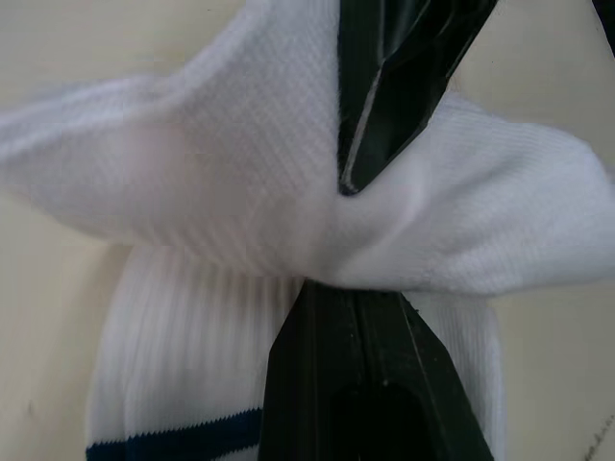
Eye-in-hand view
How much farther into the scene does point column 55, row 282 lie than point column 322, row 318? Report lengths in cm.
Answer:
3.6cm
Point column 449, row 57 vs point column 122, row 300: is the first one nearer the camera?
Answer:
Yep
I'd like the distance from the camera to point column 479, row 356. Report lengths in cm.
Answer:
8.0cm
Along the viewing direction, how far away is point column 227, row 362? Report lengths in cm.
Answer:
8.1cm
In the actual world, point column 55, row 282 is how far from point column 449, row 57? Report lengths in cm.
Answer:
10.4cm
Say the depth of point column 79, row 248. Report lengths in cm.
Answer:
10.2cm
